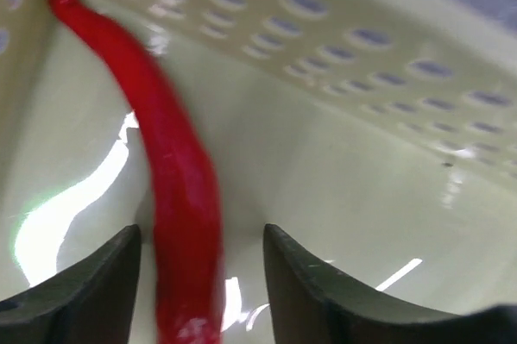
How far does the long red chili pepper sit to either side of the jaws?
Something like 0.5 cm left.
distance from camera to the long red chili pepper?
13.1 cm, roughly.
